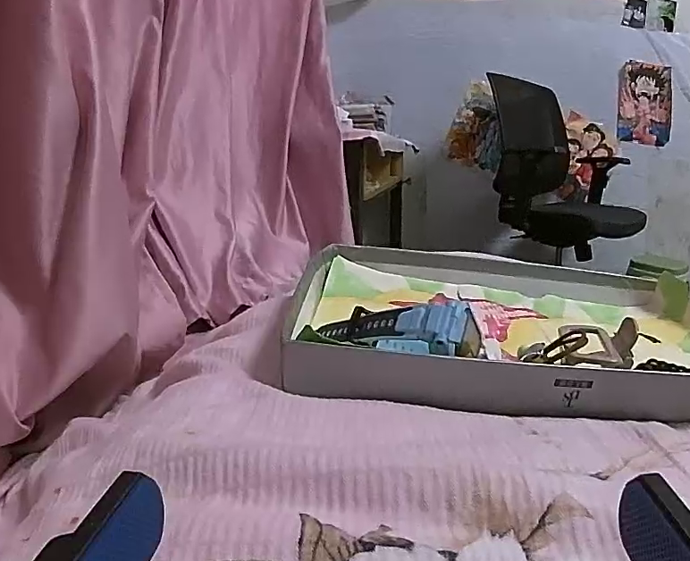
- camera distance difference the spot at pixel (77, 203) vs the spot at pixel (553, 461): 19.1 centimeters
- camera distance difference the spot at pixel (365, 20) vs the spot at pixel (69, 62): 176.0 centimeters
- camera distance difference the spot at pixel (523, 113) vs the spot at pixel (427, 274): 136.9 centimeters
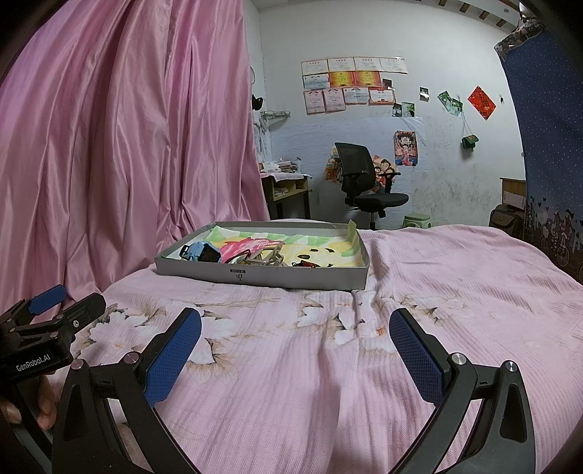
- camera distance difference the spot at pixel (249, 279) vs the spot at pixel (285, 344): 11.6 centimeters
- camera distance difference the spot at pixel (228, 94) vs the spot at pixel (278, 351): 94.2 centimeters
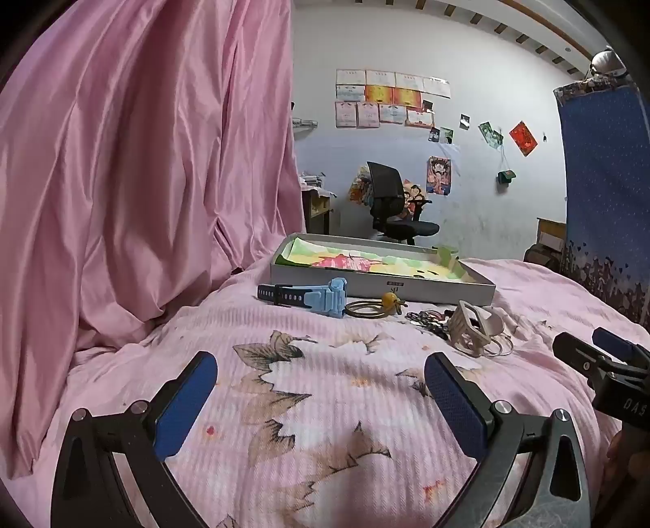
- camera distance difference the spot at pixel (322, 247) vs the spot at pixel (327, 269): 22.7 centimeters
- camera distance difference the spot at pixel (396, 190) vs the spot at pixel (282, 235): 83.6 centimeters
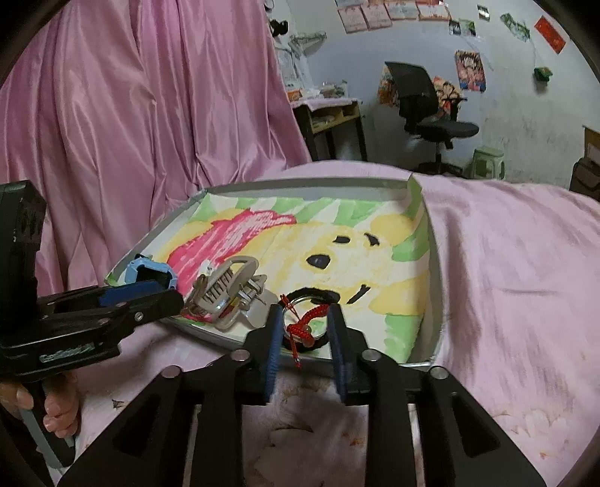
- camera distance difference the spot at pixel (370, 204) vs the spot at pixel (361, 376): 22.2 centimeters
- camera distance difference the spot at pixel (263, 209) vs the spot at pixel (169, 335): 16.0 centimeters
